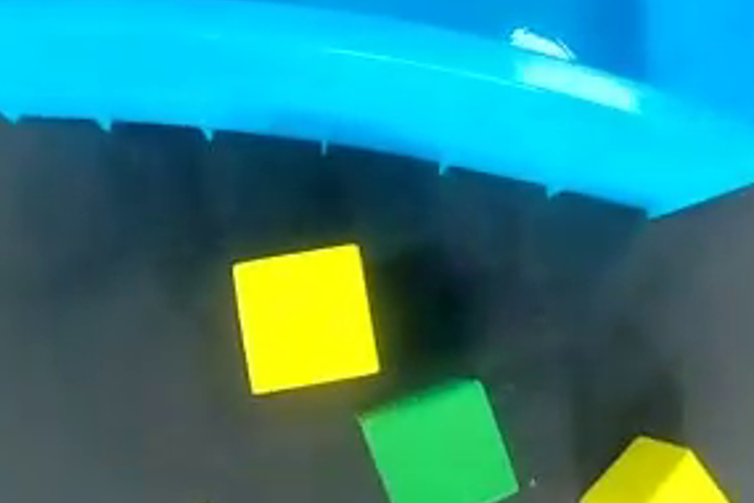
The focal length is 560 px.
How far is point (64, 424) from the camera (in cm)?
13.2
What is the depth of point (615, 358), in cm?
16.3
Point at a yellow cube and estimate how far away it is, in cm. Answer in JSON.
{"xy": [302, 303], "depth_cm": 12.2}
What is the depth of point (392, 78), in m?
0.099
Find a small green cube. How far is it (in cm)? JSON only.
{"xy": [437, 448], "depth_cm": 12.6}
